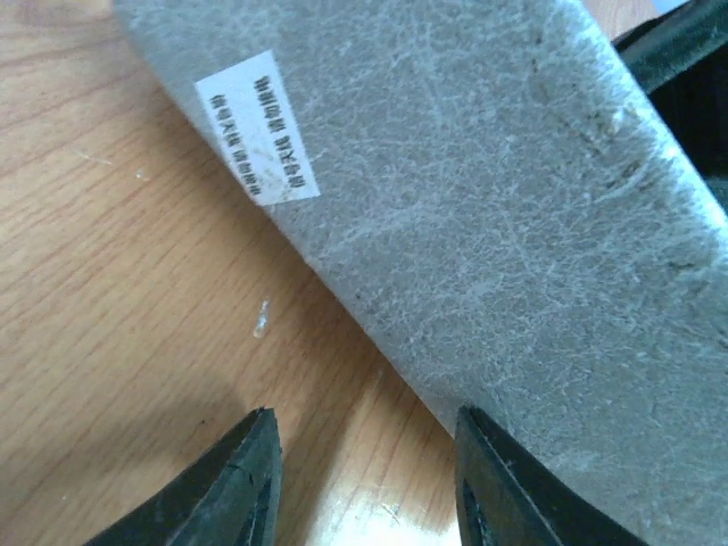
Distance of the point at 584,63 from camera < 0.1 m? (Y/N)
Y
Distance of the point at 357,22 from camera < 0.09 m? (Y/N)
Y
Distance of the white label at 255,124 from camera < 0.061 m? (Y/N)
N
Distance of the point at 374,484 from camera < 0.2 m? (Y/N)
Y
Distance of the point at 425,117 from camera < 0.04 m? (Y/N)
N
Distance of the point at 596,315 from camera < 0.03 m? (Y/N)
N
